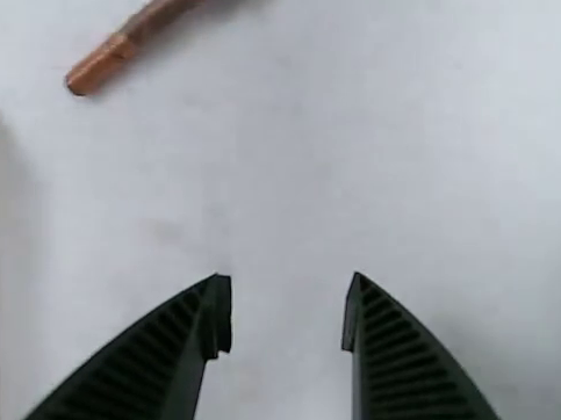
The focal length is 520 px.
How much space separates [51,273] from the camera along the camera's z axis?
217mm

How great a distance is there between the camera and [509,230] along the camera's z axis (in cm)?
17.6

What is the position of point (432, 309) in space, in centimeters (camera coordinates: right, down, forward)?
(5.4, 3.5, 18.8)

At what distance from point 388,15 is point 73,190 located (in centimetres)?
13.3

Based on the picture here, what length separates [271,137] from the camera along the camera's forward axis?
18.4 cm

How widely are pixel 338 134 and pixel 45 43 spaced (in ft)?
0.374

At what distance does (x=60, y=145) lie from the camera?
0.663 ft

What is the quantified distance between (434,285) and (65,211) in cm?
14.4

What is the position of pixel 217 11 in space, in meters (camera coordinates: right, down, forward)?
(-0.021, -0.067, 0.177)

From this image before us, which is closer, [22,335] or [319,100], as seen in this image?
[319,100]

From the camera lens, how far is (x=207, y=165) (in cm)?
19.1

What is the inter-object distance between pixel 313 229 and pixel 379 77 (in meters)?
0.056

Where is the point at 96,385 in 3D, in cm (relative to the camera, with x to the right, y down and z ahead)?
(-3.3, 3.1, 9.2)

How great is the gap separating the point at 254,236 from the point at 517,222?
89 millimetres

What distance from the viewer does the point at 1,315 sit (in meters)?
0.226

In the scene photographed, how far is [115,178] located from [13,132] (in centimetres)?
4.5

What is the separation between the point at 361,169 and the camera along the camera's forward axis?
18.0 centimetres

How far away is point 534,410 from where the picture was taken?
0.625ft

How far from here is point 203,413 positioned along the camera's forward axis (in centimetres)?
21.7

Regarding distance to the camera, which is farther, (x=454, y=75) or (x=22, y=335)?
(x=22, y=335)

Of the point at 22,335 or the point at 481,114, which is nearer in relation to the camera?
the point at 481,114
